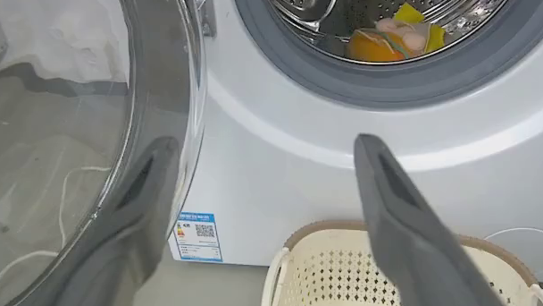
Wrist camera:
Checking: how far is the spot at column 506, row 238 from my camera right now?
58.4 centimeters.
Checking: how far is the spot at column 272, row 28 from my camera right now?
46.0 centimeters.
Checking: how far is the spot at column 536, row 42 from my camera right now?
43.5 centimeters.
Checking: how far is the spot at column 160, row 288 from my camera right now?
70.3 centimeters.
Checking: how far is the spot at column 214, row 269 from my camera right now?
72.2 centimeters.
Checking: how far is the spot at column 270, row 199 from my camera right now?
59.6 centimeters.
